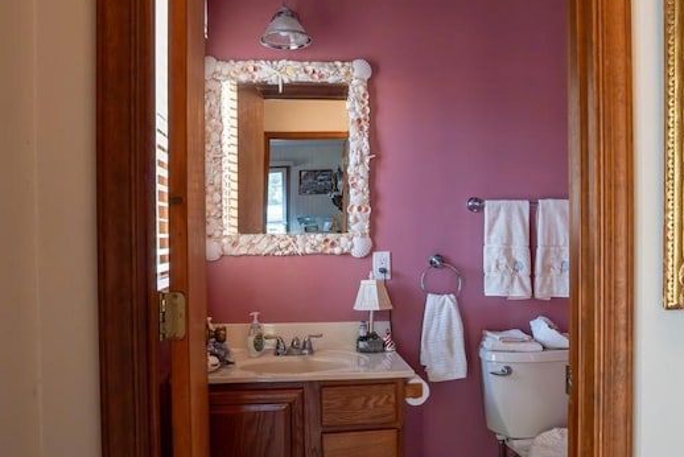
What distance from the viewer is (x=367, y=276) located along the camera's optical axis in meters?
2.35

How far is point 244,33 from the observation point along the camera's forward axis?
7.72 feet

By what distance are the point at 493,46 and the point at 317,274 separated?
131cm

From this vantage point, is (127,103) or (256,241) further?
(256,241)

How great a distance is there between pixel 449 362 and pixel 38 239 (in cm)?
176

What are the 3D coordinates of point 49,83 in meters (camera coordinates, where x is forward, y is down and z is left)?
(0.91, -0.24, 0.48)

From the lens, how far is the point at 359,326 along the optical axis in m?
2.31

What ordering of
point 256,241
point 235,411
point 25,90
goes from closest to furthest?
point 25,90, point 235,411, point 256,241

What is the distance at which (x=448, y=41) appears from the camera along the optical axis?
238 cm

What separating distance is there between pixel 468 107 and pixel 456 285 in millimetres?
814

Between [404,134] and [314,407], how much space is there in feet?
4.06

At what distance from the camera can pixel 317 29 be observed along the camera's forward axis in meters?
2.35

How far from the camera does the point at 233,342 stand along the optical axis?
2307 mm

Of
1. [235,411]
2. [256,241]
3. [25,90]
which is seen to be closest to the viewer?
[25,90]

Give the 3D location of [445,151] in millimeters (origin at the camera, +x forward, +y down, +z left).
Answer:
(2378, -350, -472)

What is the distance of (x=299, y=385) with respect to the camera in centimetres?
184

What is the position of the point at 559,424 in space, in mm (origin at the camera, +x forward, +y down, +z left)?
(2157, 829, -918)

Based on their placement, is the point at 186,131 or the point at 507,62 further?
the point at 507,62

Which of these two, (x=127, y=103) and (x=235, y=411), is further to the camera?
(x=235, y=411)

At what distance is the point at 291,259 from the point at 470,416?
1092 mm

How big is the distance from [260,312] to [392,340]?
60 centimetres

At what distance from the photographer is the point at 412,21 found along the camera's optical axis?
7.77 ft

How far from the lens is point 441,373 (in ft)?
7.37
